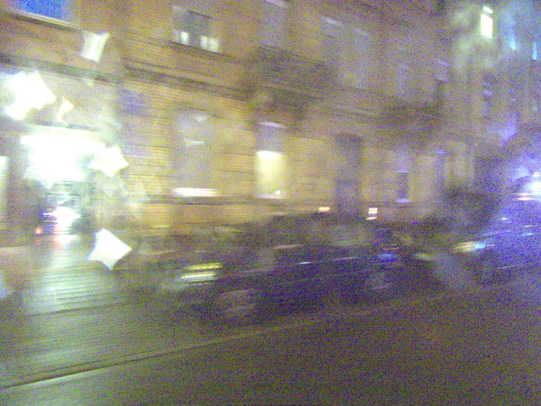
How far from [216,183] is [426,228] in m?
5.32

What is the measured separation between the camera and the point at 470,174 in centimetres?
1406

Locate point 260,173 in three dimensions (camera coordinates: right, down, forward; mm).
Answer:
(-291, -872, 10256)

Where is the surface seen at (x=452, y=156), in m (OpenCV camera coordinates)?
(7.68, -1.87, 13.61)

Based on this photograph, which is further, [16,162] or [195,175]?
[195,175]

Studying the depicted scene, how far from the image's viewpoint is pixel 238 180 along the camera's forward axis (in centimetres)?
917

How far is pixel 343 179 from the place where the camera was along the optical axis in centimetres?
1119

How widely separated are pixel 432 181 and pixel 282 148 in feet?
22.4

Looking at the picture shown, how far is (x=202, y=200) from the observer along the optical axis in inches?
342

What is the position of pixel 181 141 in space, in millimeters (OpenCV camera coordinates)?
(-2269, -1506, 8671)

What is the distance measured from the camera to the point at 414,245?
7.28 m

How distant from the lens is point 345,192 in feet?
39.5

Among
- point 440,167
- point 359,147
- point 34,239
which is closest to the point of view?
point 34,239

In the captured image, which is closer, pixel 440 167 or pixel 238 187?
pixel 238 187

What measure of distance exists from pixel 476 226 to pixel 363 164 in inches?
199

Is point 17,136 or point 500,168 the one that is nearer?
point 17,136

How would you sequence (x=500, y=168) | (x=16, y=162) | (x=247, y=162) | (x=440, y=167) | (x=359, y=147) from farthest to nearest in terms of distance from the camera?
1. (x=500, y=168)
2. (x=440, y=167)
3. (x=359, y=147)
4. (x=247, y=162)
5. (x=16, y=162)

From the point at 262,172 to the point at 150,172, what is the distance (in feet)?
11.1

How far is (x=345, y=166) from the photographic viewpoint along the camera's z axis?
1198 centimetres

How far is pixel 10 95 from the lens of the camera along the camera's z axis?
22.6ft

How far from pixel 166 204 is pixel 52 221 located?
256 cm

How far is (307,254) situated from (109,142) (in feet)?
17.9

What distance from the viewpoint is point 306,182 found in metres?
10.2
